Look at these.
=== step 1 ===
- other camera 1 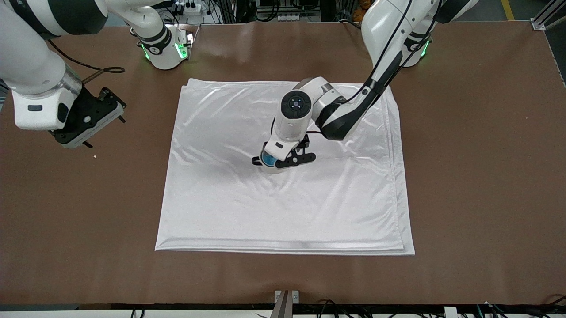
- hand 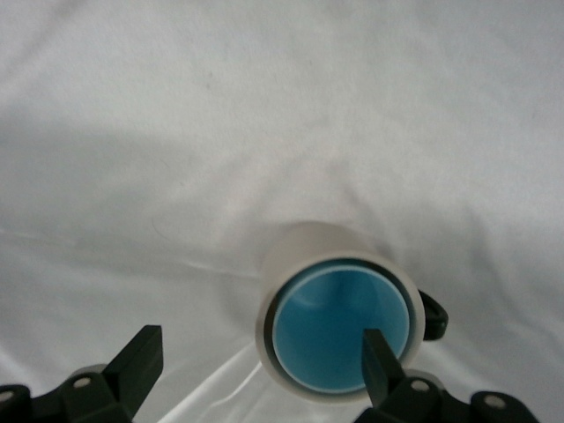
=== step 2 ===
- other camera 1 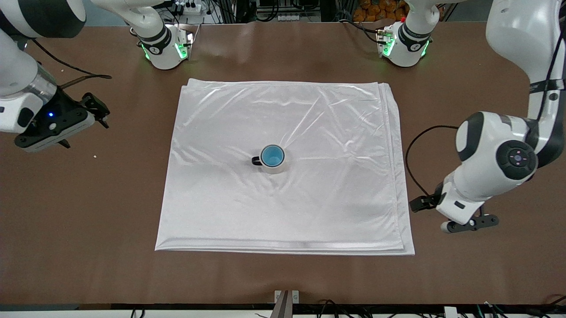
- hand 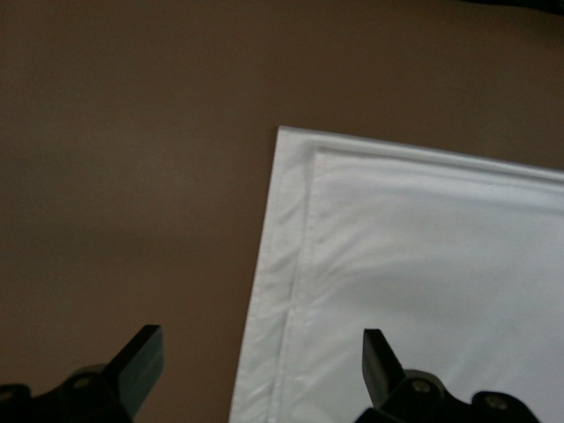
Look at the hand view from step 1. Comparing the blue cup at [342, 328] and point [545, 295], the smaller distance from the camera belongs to the blue cup at [342, 328].
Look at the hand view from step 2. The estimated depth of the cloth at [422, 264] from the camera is 363 mm.
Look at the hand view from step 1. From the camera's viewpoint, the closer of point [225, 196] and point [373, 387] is point [373, 387].
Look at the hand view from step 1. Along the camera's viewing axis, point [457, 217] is 266 mm out.
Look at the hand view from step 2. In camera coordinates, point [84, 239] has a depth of 363 mm.
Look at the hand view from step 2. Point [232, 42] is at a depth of 349 mm.
